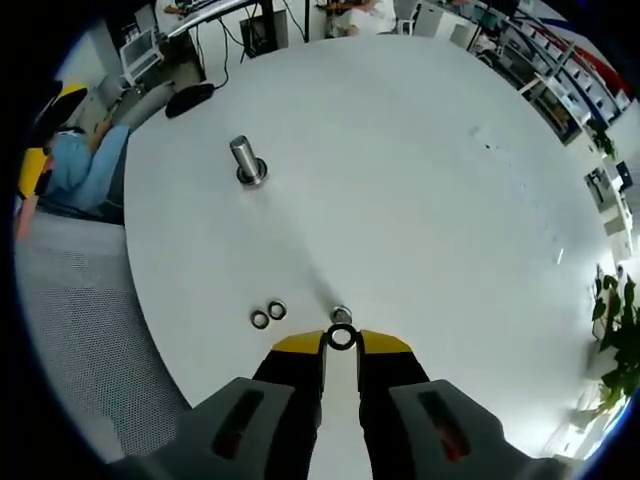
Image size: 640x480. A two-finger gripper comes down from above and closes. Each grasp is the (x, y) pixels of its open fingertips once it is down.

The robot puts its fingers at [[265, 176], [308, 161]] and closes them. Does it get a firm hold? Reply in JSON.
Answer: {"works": false, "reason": "misses"}

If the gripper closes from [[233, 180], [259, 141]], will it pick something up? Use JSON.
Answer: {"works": true}

